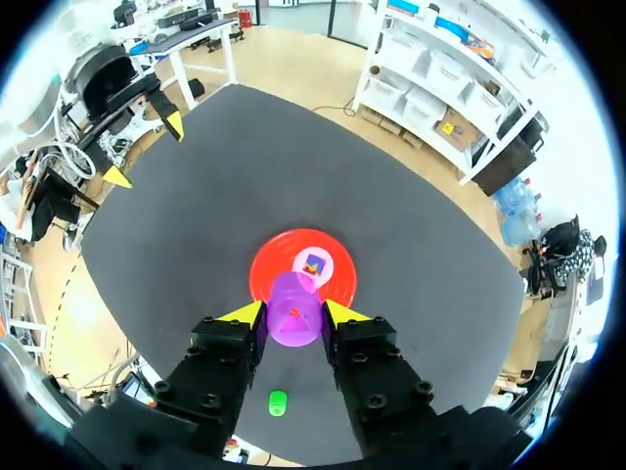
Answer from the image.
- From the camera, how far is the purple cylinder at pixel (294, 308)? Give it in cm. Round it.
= 10
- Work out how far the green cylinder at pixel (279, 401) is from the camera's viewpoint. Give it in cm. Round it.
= 23
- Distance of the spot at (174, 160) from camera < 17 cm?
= No.
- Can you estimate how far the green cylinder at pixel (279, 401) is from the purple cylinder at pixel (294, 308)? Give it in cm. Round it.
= 27
